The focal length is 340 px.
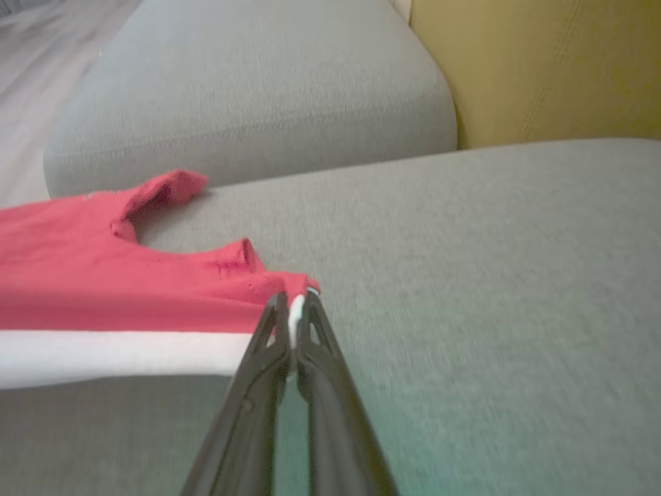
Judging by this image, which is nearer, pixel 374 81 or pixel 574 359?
pixel 574 359

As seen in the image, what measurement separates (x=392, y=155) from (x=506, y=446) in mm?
358

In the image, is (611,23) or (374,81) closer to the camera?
(611,23)

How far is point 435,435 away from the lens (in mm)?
137

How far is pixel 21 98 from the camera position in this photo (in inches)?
53.89

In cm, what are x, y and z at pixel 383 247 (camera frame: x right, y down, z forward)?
(3.1, 0.0, 21.0)

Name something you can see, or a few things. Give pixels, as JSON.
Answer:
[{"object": "garment", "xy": [54, 290]}]

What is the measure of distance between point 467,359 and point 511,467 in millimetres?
44

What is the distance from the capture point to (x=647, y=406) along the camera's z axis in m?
0.15

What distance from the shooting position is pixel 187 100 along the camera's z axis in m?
0.41

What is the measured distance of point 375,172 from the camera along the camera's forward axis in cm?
28.2

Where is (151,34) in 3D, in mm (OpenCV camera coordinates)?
(-296, -356, 551)

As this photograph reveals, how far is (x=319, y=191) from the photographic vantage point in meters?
0.26

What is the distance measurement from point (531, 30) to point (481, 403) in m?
0.36

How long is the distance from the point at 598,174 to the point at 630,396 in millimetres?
175

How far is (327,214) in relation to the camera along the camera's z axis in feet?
0.78

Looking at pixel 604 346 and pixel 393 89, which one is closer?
pixel 604 346

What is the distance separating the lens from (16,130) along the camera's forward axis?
46.25 inches
